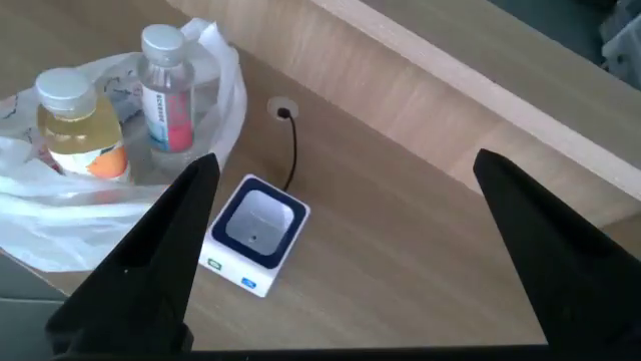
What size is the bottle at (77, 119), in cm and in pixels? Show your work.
Real span ≈ 10.5 cm
Edge pixels: (65, 68), (90, 175)
Span in pixels = √((90 - 65)² + (175 - 68)²) = 110 px
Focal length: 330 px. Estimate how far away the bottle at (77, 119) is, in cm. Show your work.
Distance = focal length × real span / span in pixels = 330 × 10.5 / 110 = 31.5 cm
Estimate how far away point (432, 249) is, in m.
0.527
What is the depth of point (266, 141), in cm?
53.5
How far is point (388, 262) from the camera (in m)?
0.490
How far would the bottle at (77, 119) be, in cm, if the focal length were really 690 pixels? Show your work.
Distance = focal length × real span / span in pixels = 690 × 10.5 / 110 = 65.9 cm
